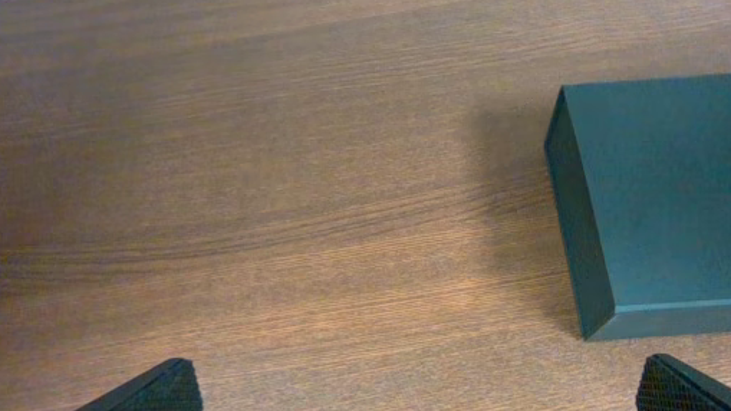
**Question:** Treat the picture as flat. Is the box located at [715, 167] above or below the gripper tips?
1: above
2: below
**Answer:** 1

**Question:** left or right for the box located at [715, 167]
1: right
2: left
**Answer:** 1

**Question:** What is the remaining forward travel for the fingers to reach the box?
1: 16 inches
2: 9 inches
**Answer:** 2

